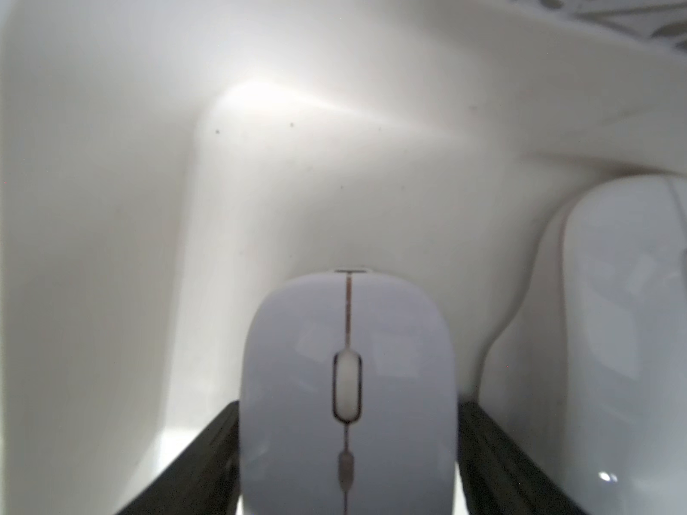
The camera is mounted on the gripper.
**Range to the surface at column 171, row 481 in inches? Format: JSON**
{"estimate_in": 2.9}

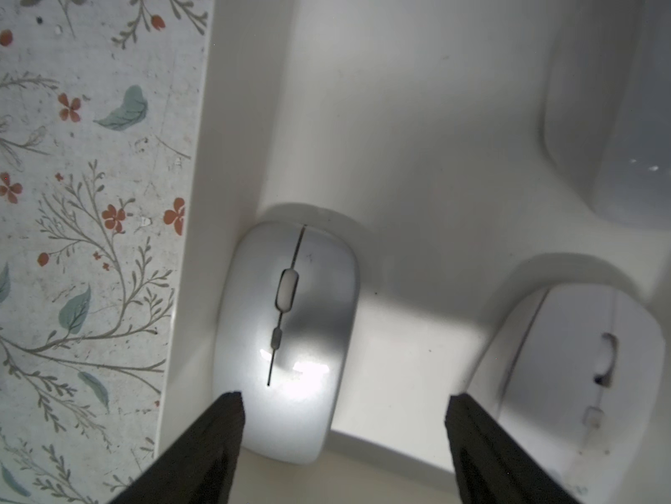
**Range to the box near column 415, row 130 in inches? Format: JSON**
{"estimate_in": 4.3}

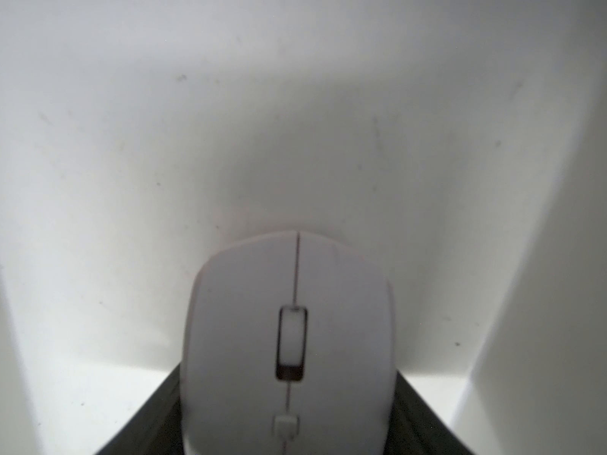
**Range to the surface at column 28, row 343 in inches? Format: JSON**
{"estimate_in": 3.2}

